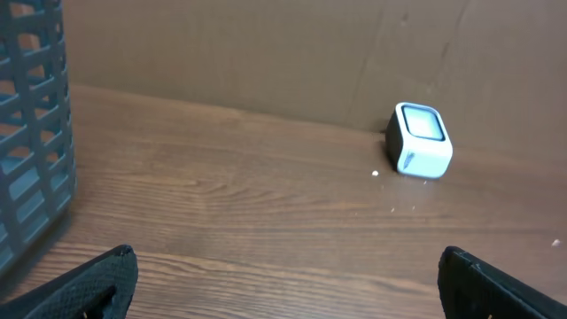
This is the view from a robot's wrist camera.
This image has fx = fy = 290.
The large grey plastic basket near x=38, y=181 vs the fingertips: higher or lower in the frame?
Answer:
higher
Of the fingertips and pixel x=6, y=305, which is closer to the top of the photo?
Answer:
the fingertips
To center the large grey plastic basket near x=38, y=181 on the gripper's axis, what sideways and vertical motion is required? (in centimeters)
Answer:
left 18.9, down 3.9
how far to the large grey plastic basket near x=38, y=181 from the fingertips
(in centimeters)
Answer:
22.7
